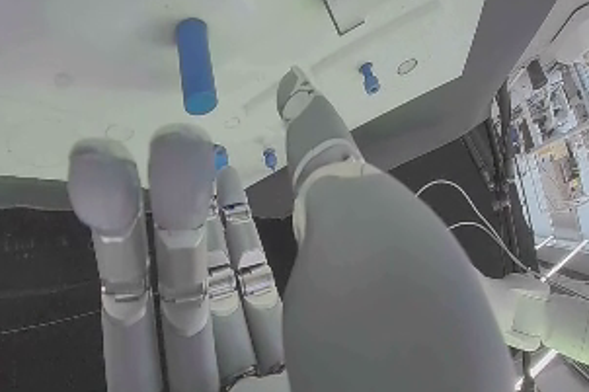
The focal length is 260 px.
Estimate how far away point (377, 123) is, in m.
0.367
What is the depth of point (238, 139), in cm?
26.5
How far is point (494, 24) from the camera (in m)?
0.205
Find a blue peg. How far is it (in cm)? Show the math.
Position in the image: (197, 67)
Edges: (190, 18), (202, 115)
Size in the image = √((202 − 190)² + (115 − 18)²) = 98 px
True size ≈ 4.4 cm
Distance from the camera = focal length × true size / size in the image = 260 × 4.4 / 98 = 11.7 cm
